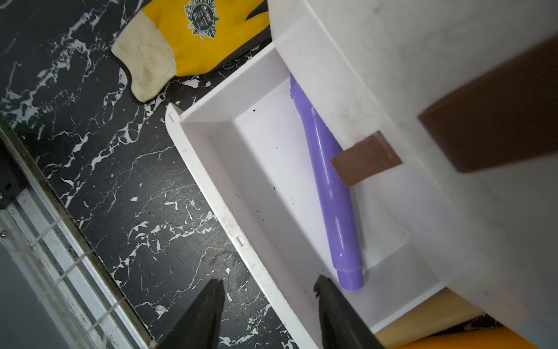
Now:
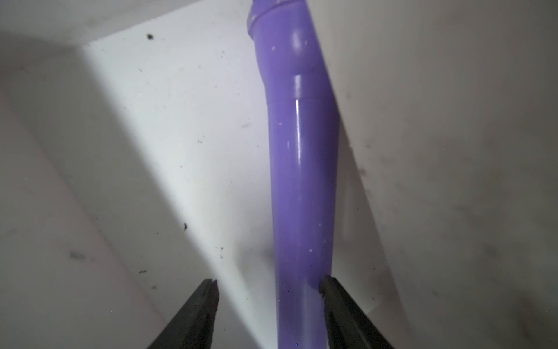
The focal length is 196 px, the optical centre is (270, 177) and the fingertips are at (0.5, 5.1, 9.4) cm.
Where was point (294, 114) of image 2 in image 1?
[314, 123]
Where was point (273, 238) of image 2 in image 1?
[315, 184]
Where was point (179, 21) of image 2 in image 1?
[264, 101]
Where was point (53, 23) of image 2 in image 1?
[227, 115]
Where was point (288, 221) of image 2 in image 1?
[321, 174]
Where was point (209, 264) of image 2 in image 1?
[288, 208]
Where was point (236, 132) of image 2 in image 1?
[291, 140]
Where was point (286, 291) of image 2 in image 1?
[325, 208]
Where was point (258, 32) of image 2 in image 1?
[294, 97]
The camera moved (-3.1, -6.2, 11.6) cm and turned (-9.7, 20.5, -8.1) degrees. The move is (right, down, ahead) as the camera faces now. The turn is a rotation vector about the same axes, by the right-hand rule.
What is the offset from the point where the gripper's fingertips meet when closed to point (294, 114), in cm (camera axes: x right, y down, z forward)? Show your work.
Same point in image 1: (314, 123)
Lens distortion: small, but non-square pixels can throw off triangulation
Estimated depth: about 8.1 cm
Right of the camera: about 1.0 cm
Down from the camera: about -2.4 cm
From the fingertips = (right, down, depth) - fingertips = (1.0, -2.4, 8.1) - (0.5, 5.1, 9.4) = (0.5, -7.5, -1.3) cm
Would the fingertips close on that exact spot? no
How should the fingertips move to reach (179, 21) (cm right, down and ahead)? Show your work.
Same point in image 1: (264, 101)
Lens distortion: small, but non-square pixels can throw off triangulation
Estimated depth: about 10.0 cm
Right of the camera: about -4.7 cm
Down from the camera: about -7.4 cm
From the fingertips = (right, down, depth) - fingertips = (-4.7, -7.4, 10.0) - (0.5, 5.1, 9.4) = (-5.2, -12.5, 0.6) cm
Would the fingertips close on that exact spot? no
